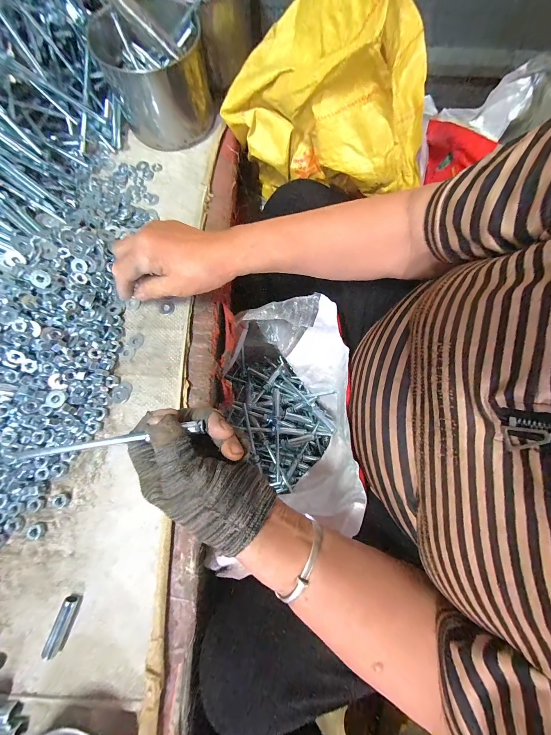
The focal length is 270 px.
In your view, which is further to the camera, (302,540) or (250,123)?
(250,123)

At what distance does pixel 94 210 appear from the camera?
14.05 inches

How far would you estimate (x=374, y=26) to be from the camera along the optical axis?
0.791ft

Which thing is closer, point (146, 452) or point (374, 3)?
point (146, 452)

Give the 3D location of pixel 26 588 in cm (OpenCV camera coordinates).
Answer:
(-23.3, 20.7, 25.3)

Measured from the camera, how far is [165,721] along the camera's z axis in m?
0.228

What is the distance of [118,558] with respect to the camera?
0.260 meters

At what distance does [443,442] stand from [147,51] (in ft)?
1.901

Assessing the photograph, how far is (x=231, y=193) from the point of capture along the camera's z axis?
38.8 cm

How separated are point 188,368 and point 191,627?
0.821 ft

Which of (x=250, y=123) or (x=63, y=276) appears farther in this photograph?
(x=250, y=123)

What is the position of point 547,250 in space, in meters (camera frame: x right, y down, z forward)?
(0.164, -0.070, 0.163)

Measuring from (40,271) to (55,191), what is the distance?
0.133 m

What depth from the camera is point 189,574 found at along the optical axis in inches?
10.18

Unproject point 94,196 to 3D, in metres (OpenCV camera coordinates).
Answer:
(-0.244, -0.231, 0.365)

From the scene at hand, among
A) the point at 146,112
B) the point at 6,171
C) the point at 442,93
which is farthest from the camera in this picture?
the point at 442,93

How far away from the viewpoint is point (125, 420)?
0.967 ft

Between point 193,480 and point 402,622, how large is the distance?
0.638 feet

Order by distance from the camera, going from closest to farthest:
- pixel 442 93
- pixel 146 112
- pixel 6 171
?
pixel 6 171 < pixel 146 112 < pixel 442 93

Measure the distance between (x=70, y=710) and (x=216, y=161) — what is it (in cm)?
61.1

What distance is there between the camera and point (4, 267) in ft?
0.981

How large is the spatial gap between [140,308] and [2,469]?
21.1 centimetres

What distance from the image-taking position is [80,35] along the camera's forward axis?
1.083 feet
